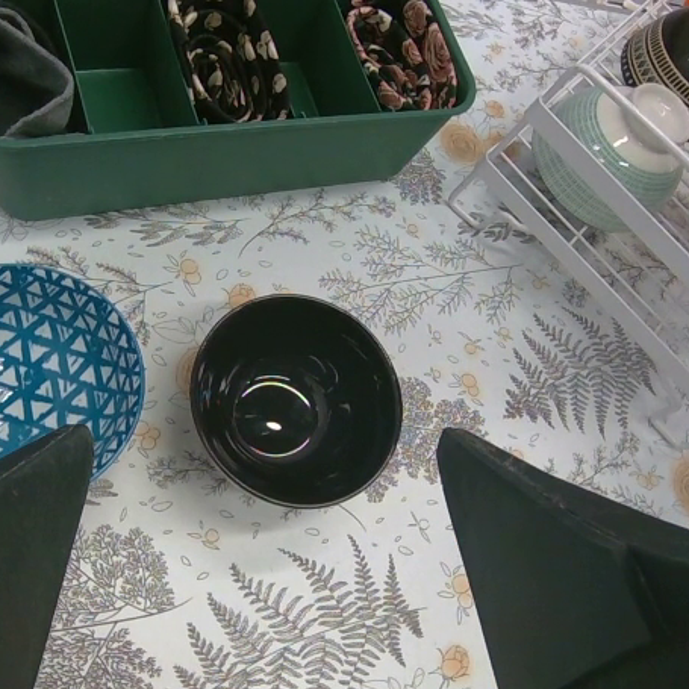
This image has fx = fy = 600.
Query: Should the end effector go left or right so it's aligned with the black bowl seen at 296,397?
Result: The black bowl seen at 296,397 is positioned to the gripper's right.
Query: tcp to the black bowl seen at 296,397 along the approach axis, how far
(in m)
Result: The forward offset of the black bowl seen at 296,397 from the gripper's fingertips along the gripper's axis is 0.129 m.
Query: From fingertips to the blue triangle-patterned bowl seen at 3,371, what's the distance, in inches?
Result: The gap from the gripper tips to the blue triangle-patterned bowl seen at 3,371 is around 8.4 in.
